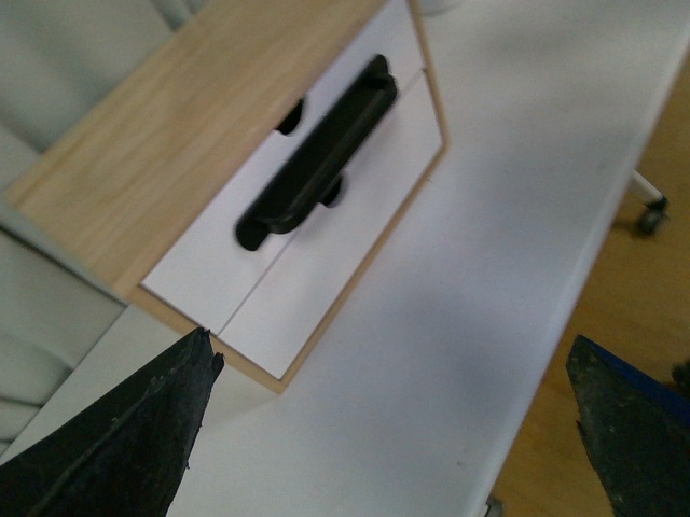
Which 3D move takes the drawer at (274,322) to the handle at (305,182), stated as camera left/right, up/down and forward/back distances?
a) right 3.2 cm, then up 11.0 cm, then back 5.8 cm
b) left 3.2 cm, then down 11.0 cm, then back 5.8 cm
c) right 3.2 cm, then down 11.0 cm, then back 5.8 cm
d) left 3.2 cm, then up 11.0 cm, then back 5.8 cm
a
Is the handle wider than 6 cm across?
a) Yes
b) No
b
